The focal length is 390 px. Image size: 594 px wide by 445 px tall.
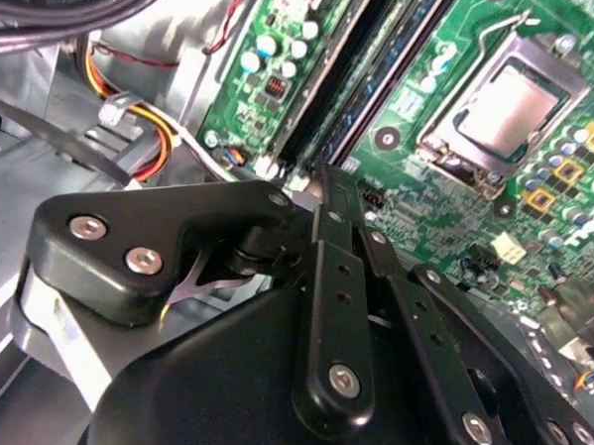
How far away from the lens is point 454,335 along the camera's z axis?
10.8 cm

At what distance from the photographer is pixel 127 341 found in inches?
2.83

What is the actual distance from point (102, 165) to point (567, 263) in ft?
0.789

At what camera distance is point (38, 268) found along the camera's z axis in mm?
73

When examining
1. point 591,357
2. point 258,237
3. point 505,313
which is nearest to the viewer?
point 258,237

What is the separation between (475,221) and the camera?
20.9cm

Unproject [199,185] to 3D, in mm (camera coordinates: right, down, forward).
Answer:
(-26, -10, 106)

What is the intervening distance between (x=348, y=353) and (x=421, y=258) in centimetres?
16.5

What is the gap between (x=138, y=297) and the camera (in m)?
0.070

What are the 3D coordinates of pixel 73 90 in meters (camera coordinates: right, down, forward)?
(-0.100, -0.059, 0.175)

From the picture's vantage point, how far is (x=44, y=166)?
12.8cm

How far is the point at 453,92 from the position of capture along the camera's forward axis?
171 millimetres

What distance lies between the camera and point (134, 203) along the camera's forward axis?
0.087 m

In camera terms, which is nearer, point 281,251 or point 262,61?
point 281,251

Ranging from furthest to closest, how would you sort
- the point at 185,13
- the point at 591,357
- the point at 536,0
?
the point at 591,357 > the point at 185,13 > the point at 536,0

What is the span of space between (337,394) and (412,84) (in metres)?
0.150

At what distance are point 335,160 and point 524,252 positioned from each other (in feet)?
0.362

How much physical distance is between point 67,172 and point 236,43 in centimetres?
9.3

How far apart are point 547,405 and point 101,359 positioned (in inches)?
3.69

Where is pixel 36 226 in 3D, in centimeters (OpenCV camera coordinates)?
(-4.7, 0.1, 7.1)

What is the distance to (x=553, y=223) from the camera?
206 millimetres

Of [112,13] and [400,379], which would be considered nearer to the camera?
[400,379]
